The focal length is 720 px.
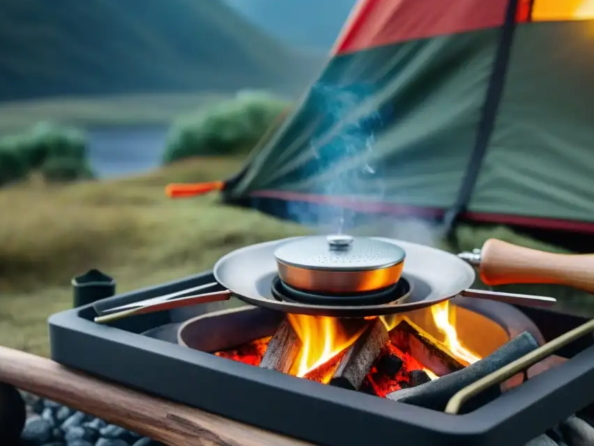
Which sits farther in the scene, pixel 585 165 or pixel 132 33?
pixel 132 33

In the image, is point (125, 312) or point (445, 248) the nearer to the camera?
point (125, 312)

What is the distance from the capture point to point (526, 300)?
971 millimetres

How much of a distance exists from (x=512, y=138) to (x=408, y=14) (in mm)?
442

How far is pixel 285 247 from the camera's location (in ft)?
3.33

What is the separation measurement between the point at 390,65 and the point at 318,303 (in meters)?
1.23

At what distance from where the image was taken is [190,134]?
3.66 metres

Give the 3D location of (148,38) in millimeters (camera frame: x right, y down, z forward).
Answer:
(-976, -1218, 4737)

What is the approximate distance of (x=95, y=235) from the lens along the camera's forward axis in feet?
7.05

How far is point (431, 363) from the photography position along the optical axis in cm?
100

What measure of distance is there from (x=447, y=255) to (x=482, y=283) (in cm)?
46

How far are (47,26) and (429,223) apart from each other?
313cm

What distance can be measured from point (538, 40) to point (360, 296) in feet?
3.84

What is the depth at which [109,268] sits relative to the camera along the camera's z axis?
198 centimetres

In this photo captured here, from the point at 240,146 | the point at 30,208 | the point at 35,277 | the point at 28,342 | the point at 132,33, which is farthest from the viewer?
the point at 132,33

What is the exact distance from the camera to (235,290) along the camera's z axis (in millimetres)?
959

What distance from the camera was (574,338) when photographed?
0.88 metres

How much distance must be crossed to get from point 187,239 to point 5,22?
103 inches

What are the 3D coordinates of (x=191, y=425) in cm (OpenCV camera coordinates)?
(-13, 24, 86)

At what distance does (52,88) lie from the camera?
14.0 ft

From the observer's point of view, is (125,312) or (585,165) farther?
(585,165)

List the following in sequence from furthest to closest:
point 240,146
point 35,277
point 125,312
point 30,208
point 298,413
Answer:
point 240,146 → point 30,208 → point 35,277 → point 125,312 → point 298,413

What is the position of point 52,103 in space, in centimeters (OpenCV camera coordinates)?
(-142, -69, 419)
